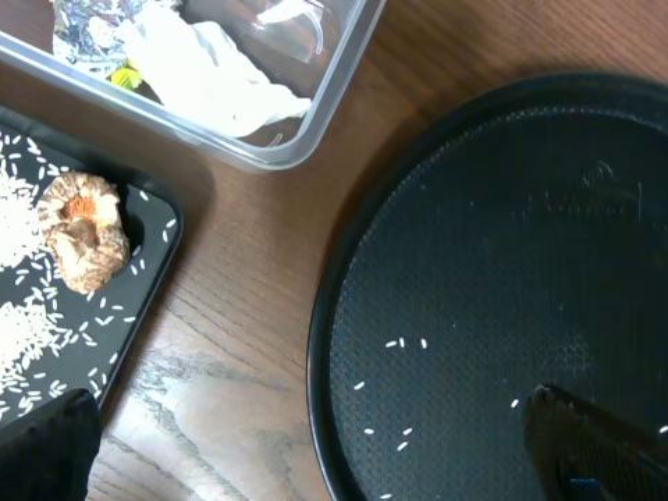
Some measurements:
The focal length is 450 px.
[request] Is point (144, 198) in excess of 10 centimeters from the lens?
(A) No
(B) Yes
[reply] (B) Yes
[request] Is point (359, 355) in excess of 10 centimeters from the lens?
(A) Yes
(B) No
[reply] (A) Yes
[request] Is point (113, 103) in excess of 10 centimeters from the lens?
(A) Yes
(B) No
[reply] (A) Yes
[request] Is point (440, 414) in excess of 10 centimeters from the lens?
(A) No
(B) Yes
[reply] (B) Yes
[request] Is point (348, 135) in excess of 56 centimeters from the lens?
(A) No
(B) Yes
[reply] (A) No
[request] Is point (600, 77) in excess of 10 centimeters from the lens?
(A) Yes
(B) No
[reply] (A) Yes
